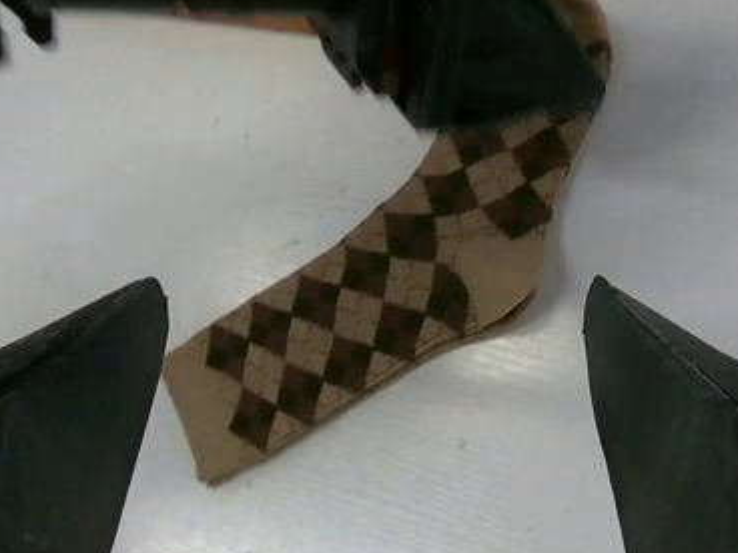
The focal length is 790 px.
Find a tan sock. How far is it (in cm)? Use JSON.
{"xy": [444, 259], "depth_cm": 38.6}
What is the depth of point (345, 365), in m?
0.39
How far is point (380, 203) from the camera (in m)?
0.42
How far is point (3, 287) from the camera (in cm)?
48.8
